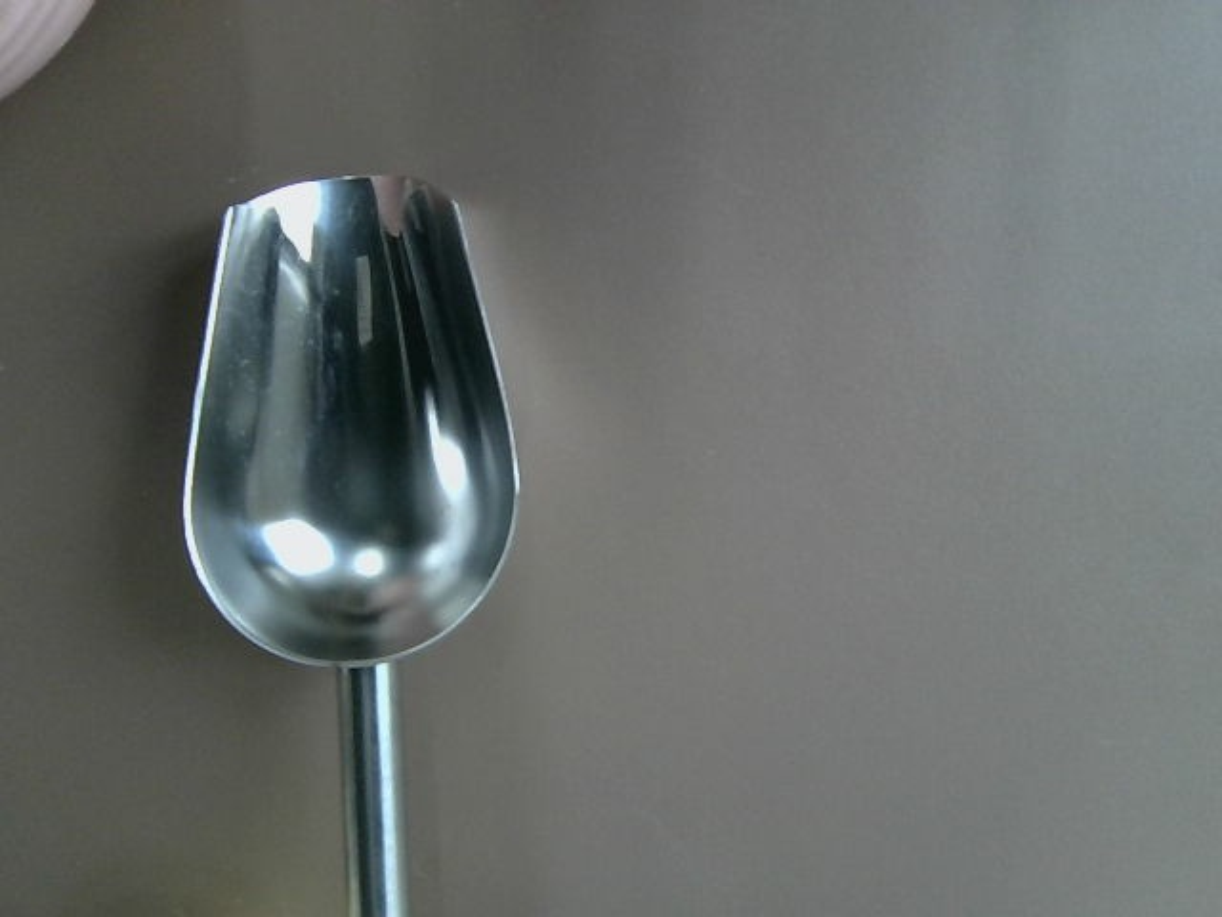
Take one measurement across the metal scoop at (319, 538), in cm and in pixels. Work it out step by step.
Physical size ≈ 9.1 cm
Edge pixels: (184, 521), (504, 563)
Size in pixels = √((504 − 184)² + (563 − 521)²) = 323 px
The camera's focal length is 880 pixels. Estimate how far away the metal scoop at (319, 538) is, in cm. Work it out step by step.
Distance from the camera = focal length × physical size / size in pixels = 880 × 9.1 / 323 = 24.8 cm
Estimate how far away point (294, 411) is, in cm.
25.5
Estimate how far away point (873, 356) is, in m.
0.276
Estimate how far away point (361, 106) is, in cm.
26.6
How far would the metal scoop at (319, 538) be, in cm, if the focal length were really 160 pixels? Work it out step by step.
Distance from the camera = focal length × physical size / size in pixels = 160 × 9.1 / 323 = 4.5 cm
